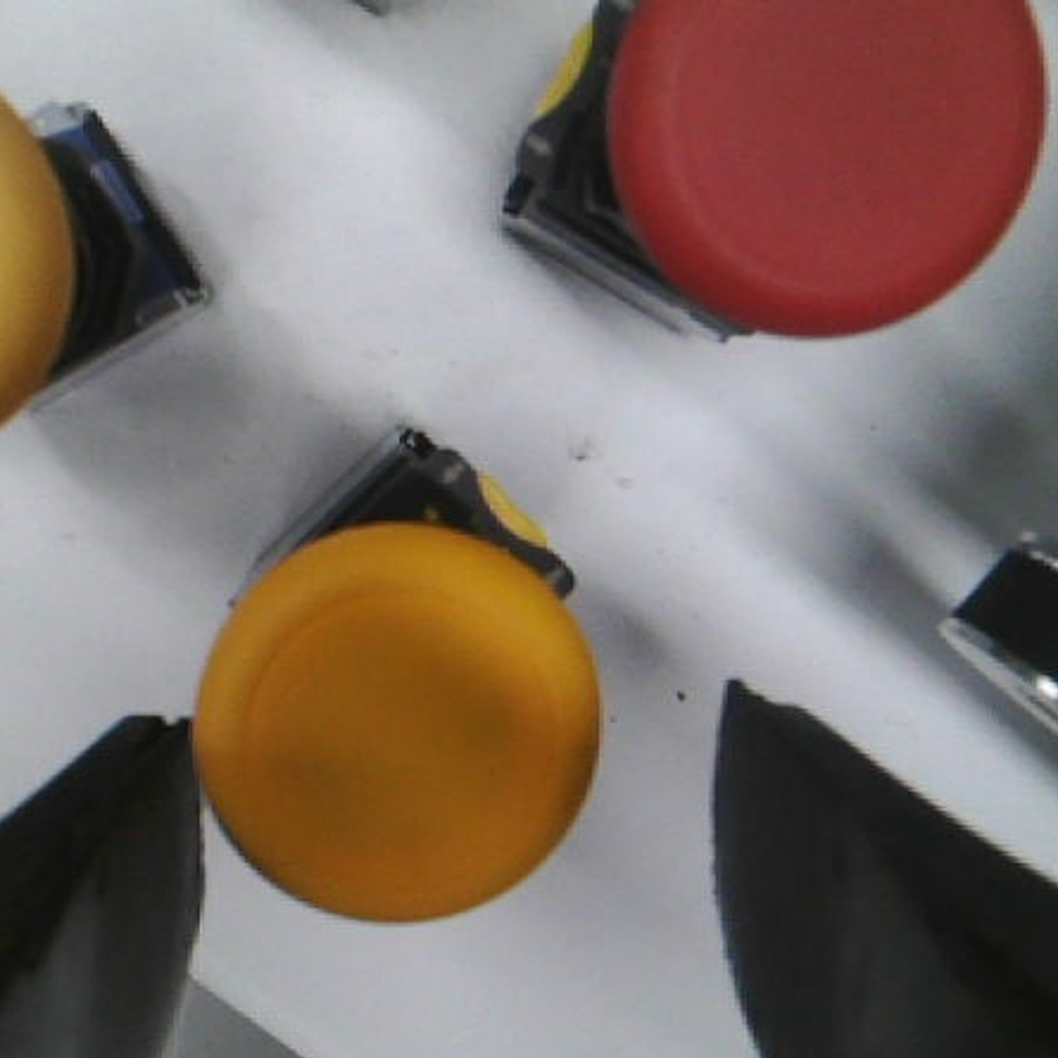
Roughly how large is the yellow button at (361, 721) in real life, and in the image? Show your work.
Actual size: about 3.8 cm
Edge pixels: (196, 721), (597, 721)
Apparent size = 597 - 196 = 401 px
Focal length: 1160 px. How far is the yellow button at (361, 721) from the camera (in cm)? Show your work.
Distance from the camera = focal length * actual size / apparent size = 1160 * 3.8 / 401 = 11.0 cm
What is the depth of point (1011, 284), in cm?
18.2
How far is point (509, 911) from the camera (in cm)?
19.3
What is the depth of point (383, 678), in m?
0.107
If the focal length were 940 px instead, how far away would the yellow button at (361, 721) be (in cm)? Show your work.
Distance from the camera = focal length * actual size / apparent size = 940 * 3.8 / 401 = 8.9 cm
